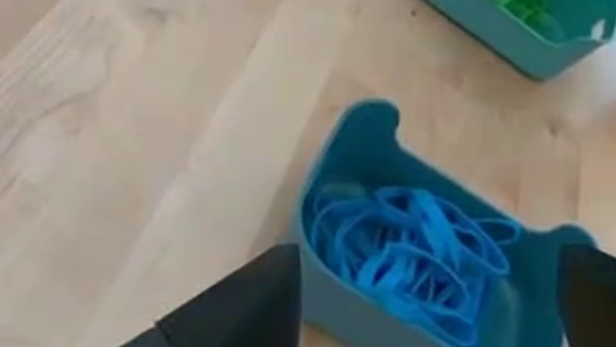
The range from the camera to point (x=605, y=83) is 0.507m.
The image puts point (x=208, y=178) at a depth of 0.318m.
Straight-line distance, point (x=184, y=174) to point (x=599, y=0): 0.356m.
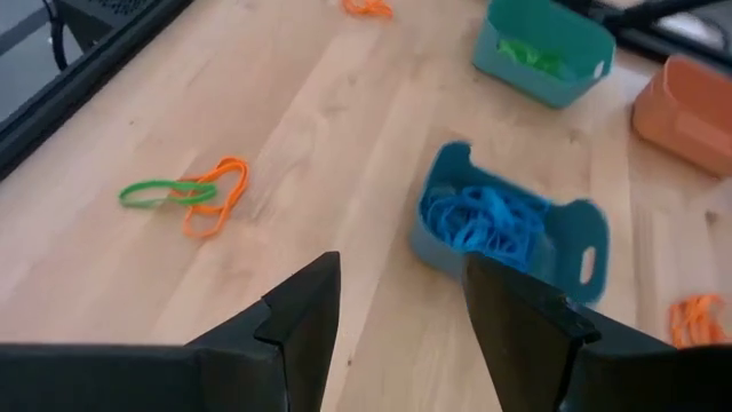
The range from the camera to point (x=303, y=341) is 0.068m.
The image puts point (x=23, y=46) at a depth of 1.216m.
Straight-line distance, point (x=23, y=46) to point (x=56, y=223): 1.415m.
